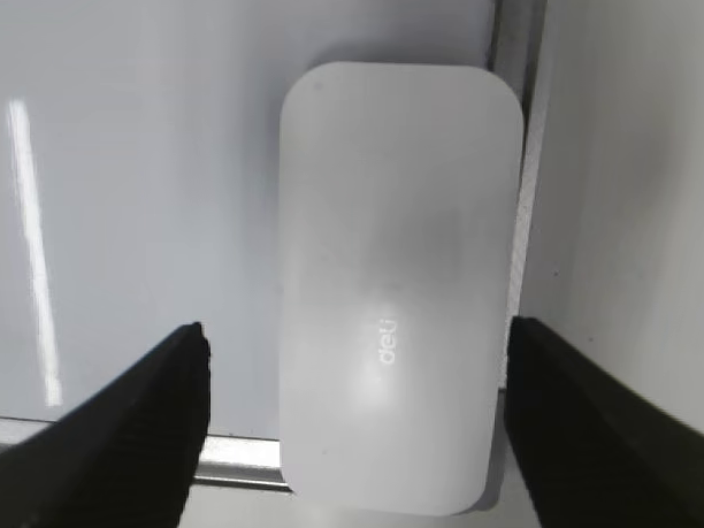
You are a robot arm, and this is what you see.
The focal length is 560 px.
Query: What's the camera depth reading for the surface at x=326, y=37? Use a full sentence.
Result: The surface at x=326, y=37 lies at roughly 6.2 in from the camera.
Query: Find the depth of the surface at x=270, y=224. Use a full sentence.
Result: As far as I can tell, the surface at x=270, y=224 is 7.0 in from the camera.
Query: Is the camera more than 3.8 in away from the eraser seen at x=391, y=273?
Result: Yes.
